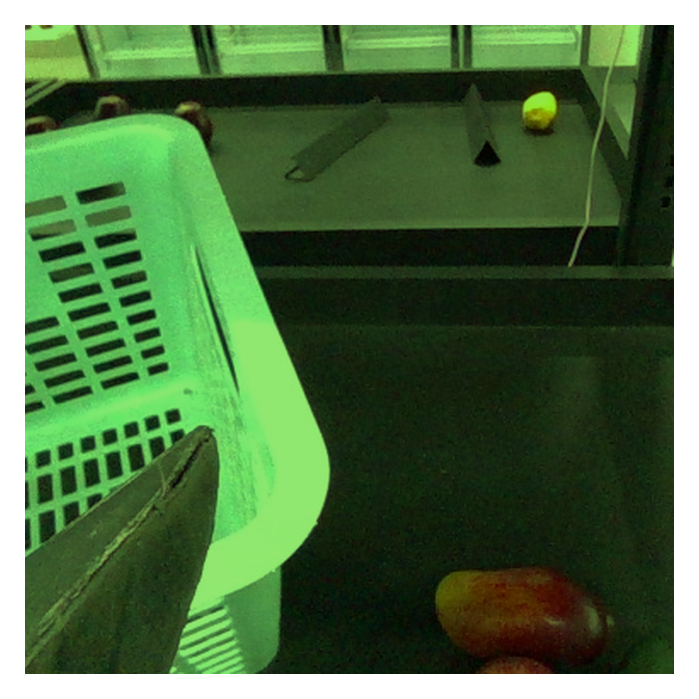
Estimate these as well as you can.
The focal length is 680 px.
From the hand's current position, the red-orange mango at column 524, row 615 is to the right.
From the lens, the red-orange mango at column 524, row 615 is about 46.5 centimeters away.
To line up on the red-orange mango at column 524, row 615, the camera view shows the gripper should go down.
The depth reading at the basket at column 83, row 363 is 43.9 centimeters.
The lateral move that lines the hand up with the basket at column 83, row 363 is 24.1 centimeters to the left.
